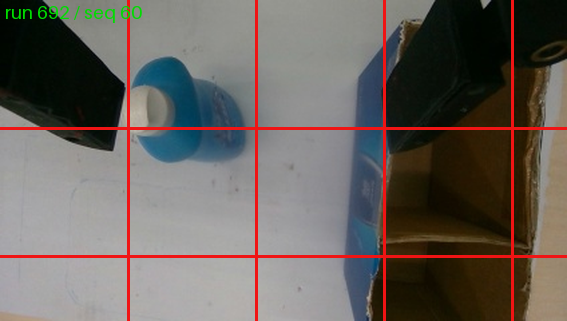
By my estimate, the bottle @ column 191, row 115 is 22.0 centimetres from the camera.
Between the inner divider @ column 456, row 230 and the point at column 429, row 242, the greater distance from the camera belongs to the point at column 429, row 242.
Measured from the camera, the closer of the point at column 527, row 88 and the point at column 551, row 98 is the point at column 527, row 88.
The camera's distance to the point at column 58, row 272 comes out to 37.7 centimetres.
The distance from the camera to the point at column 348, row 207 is 34.7 centimetres.
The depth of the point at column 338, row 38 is 34.9 centimetres.
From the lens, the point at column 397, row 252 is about 33.8 centimetres away.
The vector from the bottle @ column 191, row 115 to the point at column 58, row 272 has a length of 32.9 centimetres.
